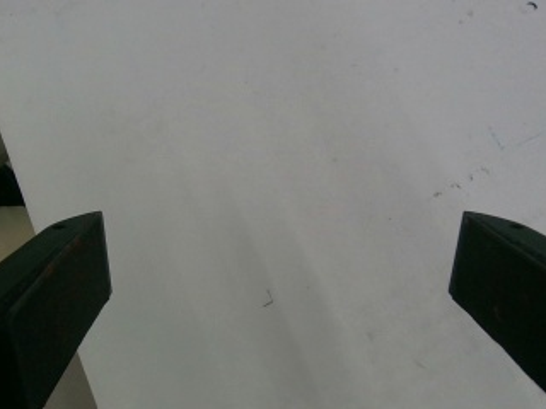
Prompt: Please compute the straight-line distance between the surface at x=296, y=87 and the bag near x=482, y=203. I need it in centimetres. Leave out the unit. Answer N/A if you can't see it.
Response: N/A

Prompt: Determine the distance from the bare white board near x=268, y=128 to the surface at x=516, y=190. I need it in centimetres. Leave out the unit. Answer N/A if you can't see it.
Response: 13.7

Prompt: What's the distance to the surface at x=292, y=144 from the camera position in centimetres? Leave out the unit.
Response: 20.8

